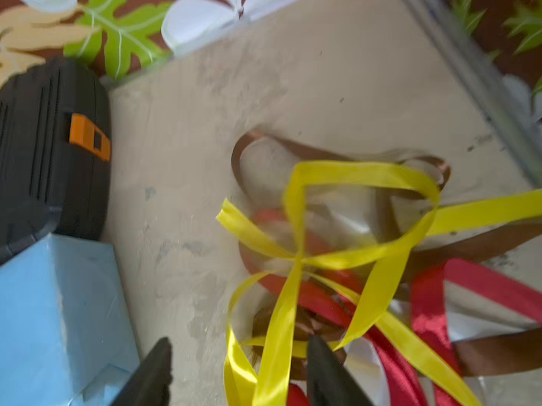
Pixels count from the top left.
**Question:** Tell me which way, left or right, the TCP should go for the yellow ribbon at (361, 175).
A. right B. left
**Answer:** A

**Question:** Along the gripper's pointing direction, would the yellow ribbon at (361, 175) lie beyond a 0.3 m advance?
A. No B. Yes
**Answer:** A

